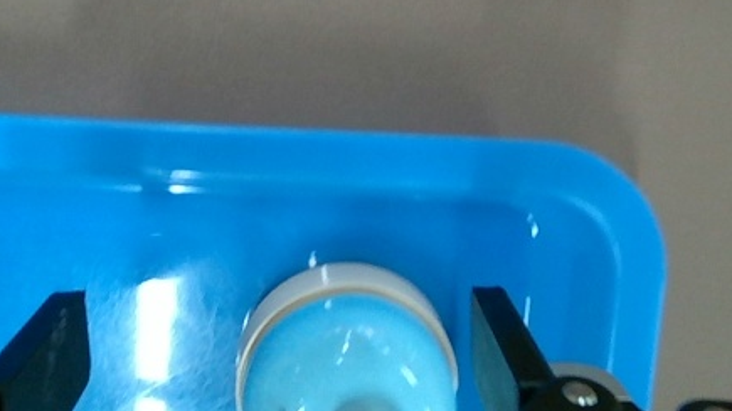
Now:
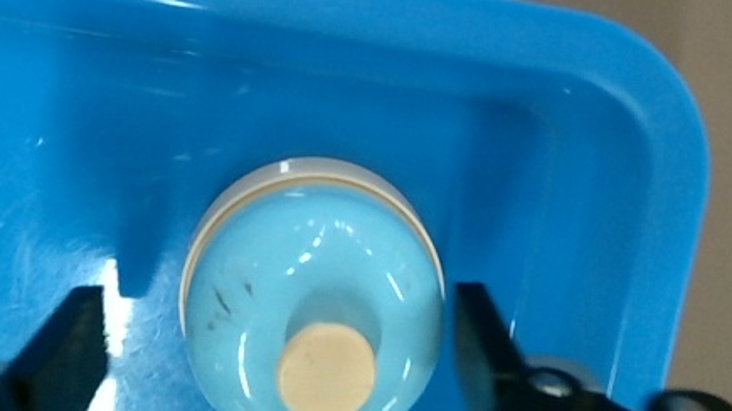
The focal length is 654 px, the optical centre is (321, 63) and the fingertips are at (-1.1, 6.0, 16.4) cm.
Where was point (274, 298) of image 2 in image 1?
[316, 400]
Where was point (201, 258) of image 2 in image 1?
[253, 364]
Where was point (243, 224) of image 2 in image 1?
[284, 336]
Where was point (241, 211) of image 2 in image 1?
[281, 321]
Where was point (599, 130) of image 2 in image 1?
[572, 226]
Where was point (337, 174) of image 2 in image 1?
[355, 278]
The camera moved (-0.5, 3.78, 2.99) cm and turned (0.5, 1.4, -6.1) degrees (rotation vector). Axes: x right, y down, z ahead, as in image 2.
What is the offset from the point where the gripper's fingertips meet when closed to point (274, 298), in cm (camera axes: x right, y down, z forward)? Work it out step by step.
Match in image 1: (316, 400)
Lens distortion: small
With the camera's turn undone = (316, 400) rotated by (-0.5, -1.4, 6.1) degrees = (264, 404)
Shift in y = 404 - 298 = 106 px
Pixels from centre = 404 - 63 = 341 px
Depth = (focal length × move down - pixels from centre × move ahead) / shift = (654 × 3.78 - 341 × 2.99) / 106 = (2472.12 - 1019.59) / 106 = 1452.53 / 106 = 13.7 cm
Right of the camera = (x - centre x) × depth / focal length = (274 - 321) × 13.7 / 654 = -1.0 cm
Down from the camera = (y - centre y) × depth / focal length = (298 - 63) × 13.7 / 654 = 4.9 cm
Offset = (right, down, depth) - fingertips = (-1.0, 4.9, 13.7) - (-1.1, 6.0, 16.4) = (0.1, -1.1, -2.7) cm
Between the fingers? maybe
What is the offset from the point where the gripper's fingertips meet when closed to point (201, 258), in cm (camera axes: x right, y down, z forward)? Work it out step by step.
Match in image 1: (253, 364)
Lens distortion: small
With the camera's turn undone = (253, 364) rotated by (-0.5, -1.4, 6.1) degrees = (204, 362)
Shift in y = 362 - 258 = 104 px
Pixels from centre = 362 - 63 = 299 px
Depth = (focal length × move down - pixels from centre × move ahead) / shift = (654 × 3.78 - 299 × 2.99) / 104 = (2472.12 - 894.01) / 104 = 1578.11 / 104 = 15.2 cm
Right of the camera = (x - centre x) × depth / focal length = (201 - 321) × 15.2 / 654 = -2.8 cm
Down from the camera = (y - centre y) × depth / focal length = (258 - 63) × 15.2 / 654 = 4.5 cm
Offset = (right, down, depth) - fingertips = (-2.8, 4.5, 15.2) - (-1.1, 6.0, 16.4) = (-1.7, -1.5, -1.2) cm
Between the fingers? maybe
